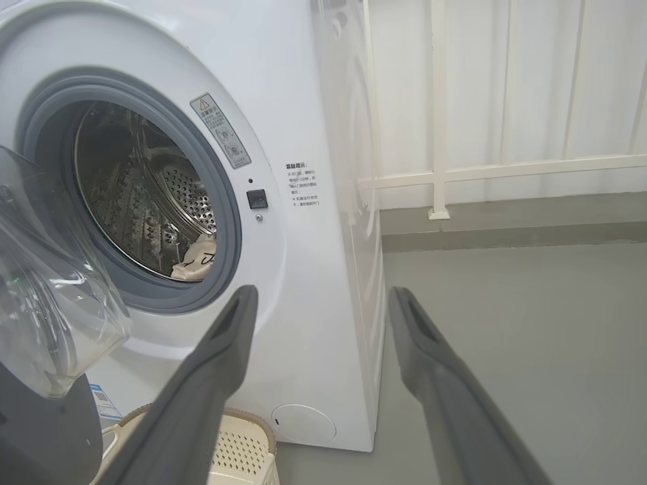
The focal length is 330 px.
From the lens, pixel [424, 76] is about 48.1 inches away.
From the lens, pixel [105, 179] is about 27.7 inches away.
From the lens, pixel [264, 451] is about 20.1 inches away.
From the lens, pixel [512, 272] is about 40.5 inches away.
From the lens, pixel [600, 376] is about 25.2 inches away.
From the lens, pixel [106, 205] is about 27.6 inches away.
